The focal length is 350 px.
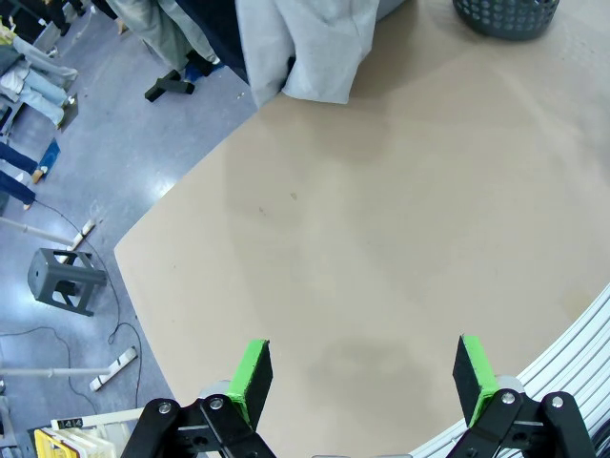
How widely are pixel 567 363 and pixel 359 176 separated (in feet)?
1.302

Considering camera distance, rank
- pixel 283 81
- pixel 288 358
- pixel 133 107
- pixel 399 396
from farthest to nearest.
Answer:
pixel 133 107 → pixel 283 81 → pixel 288 358 → pixel 399 396

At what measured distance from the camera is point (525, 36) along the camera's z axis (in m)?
0.425

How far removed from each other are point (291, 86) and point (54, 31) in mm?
5094

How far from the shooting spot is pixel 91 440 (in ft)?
3.497

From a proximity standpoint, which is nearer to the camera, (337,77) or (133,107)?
(337,77)

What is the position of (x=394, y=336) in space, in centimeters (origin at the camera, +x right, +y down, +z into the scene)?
(11.8, 13.4, 42.8)

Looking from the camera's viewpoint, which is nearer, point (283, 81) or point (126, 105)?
point (283, 81)

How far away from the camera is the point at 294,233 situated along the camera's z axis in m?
0.512

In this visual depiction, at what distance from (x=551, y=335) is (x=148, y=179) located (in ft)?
6.739

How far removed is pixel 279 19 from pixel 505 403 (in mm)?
487

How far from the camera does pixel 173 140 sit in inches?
75.44

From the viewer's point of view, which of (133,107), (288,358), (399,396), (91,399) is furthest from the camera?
(133,107)

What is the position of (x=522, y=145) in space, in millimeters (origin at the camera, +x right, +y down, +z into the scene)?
(314, -127, 415)

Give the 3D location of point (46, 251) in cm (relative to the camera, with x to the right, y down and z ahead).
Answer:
(-149.7, 10.2, 160.9)

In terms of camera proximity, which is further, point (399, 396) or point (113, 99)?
point (113, 99)

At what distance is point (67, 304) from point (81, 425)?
90.5 centimetres

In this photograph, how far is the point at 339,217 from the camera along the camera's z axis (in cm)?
49.2

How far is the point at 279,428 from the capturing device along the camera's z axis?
45.0 centimetres

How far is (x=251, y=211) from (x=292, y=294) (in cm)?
15.2

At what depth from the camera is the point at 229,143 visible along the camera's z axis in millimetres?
598

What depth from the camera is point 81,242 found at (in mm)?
2042

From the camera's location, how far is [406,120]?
0.488 metres
